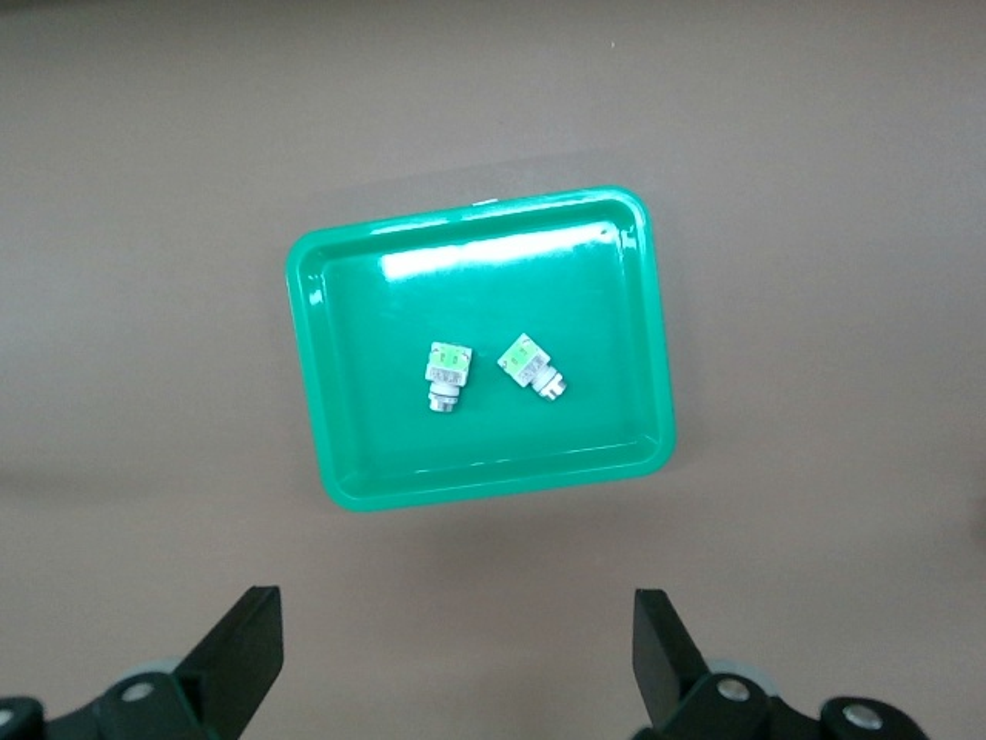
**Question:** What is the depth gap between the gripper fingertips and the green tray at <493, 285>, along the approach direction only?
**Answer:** 41.4cm

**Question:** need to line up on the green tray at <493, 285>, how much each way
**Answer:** 0.6cm to the right, 11.2cm up

